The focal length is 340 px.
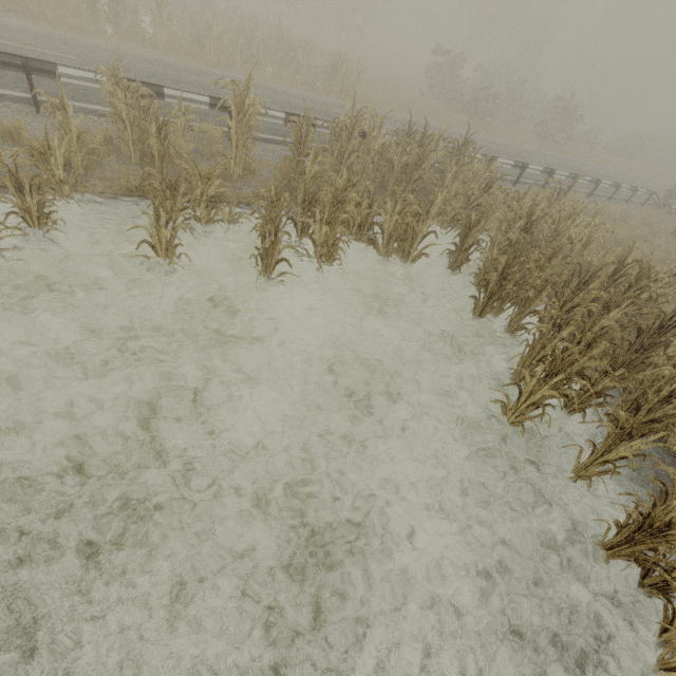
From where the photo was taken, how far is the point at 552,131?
89.3 ft

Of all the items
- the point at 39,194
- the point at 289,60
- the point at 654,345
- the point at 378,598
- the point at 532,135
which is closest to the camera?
the point at 378,598

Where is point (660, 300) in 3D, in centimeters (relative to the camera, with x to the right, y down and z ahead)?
(697, -81, 730)

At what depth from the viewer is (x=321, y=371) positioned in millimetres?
5406

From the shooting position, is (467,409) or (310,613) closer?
(310,613)

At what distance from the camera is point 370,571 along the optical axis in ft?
11.7

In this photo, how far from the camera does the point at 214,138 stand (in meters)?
7.89

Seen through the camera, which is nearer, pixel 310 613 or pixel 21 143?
pixel 310 613

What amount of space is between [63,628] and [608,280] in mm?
8721

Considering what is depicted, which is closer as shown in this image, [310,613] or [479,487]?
[310,613]

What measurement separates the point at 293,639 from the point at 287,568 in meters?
0.55

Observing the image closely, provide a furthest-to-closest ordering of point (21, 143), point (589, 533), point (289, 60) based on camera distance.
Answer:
point (289, 60), point (21, 143), point (589, 533)

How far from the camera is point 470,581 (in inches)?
144

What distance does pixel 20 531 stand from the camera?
10.2 ft

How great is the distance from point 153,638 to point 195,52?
20.5 meters

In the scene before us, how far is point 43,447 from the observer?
3.64 m

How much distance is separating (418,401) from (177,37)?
18.9 metres

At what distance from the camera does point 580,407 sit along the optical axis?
5.20 meters

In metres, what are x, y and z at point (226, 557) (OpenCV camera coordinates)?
(-1.12, 2.21, 3.41)

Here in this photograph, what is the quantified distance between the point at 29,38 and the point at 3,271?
10.0 meters

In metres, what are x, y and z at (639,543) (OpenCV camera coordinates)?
(3.23, 2.20, 3.62)

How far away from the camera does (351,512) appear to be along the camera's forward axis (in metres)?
3.96

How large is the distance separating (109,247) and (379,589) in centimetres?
677
